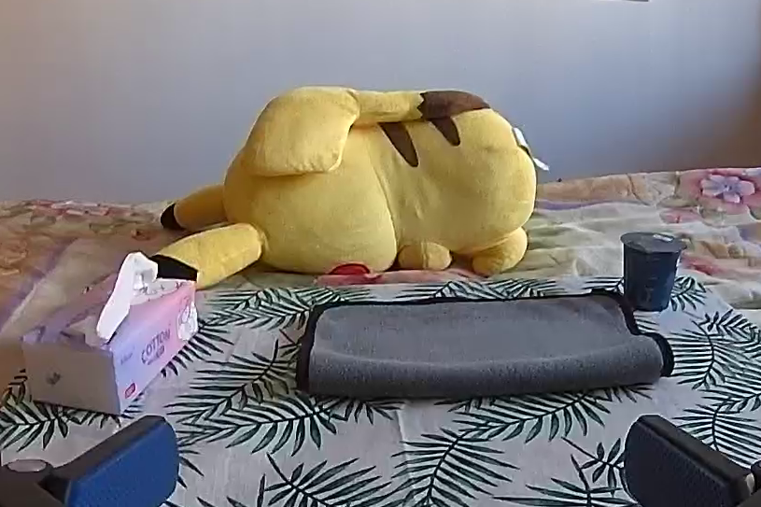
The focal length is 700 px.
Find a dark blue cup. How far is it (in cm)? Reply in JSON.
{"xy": [651, 257], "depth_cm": 65.1}
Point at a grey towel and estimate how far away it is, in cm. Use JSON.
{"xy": [521, 345], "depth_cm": 56.5}
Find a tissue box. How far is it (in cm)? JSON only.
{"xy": [70, 371], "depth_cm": 46.8}
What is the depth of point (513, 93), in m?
1.818
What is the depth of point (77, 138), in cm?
176.9
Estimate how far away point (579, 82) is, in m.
1.818
